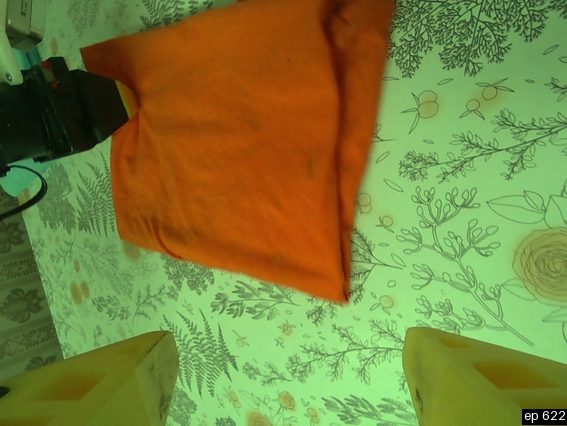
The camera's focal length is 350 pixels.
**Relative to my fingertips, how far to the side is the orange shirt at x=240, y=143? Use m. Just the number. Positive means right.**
-0.034

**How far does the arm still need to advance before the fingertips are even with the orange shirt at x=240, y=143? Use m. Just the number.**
0.191

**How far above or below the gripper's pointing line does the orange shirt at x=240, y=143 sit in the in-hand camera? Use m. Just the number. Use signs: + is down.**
-0.008

